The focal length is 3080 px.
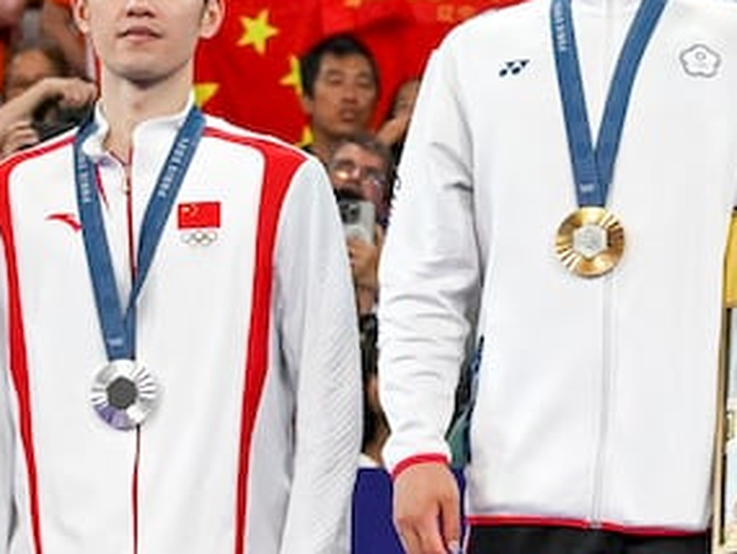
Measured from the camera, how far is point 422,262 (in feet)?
17.5

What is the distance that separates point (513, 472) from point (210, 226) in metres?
0.78

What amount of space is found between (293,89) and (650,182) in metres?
6.38

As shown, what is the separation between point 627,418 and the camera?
5105mm

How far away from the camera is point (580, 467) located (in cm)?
510

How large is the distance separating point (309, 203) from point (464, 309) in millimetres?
390

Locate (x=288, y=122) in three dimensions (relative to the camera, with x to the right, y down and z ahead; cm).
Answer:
(-30, -57, 1147)

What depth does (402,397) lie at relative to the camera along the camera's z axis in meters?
5.25

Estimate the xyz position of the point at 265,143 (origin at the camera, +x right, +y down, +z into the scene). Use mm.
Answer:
(-190, -245, 5686)

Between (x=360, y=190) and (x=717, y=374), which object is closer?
(x=717, y=374)

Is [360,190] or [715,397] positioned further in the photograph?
[360,190]

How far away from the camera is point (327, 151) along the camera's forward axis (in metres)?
10.5

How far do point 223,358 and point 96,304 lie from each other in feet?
0.81

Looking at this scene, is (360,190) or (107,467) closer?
(107,467)

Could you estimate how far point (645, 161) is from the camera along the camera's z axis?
5.21 metres

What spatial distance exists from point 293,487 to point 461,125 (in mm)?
704

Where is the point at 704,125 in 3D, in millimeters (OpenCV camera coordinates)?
(570, -256, 5235)

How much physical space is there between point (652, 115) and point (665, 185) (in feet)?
0.42

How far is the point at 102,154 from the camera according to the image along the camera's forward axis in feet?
18.4

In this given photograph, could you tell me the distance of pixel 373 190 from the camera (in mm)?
9601

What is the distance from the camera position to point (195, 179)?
5.58m
